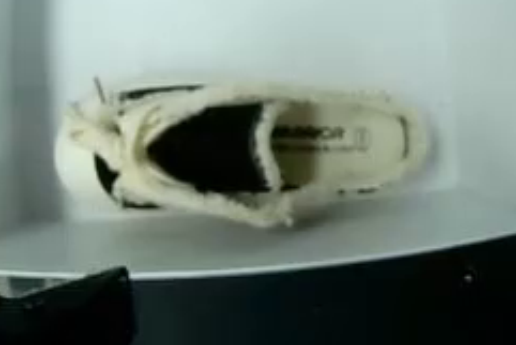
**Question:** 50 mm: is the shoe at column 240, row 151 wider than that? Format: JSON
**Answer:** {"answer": true}

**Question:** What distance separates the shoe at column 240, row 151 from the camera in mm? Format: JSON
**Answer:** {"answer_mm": 277}

